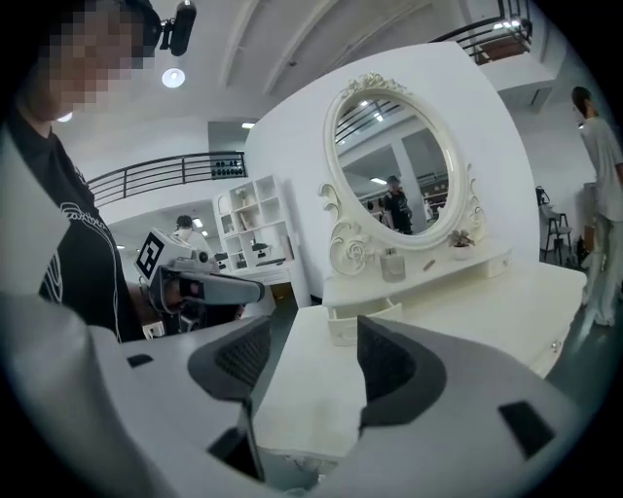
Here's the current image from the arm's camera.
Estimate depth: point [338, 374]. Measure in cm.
22.6

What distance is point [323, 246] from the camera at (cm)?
170.2

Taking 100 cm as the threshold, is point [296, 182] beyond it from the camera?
yes

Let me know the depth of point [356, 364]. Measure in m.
0.239

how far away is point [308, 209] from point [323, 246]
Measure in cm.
49.1

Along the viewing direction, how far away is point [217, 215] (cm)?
187.6

